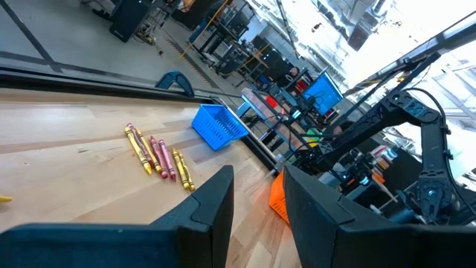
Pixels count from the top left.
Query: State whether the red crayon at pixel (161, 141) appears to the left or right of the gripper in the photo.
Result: Left.
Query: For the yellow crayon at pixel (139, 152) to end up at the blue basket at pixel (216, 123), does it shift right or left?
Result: Right.
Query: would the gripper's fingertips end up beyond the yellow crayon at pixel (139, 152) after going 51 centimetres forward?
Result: Yes.
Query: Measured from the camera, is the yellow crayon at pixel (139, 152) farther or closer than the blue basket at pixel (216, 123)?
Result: Closer.
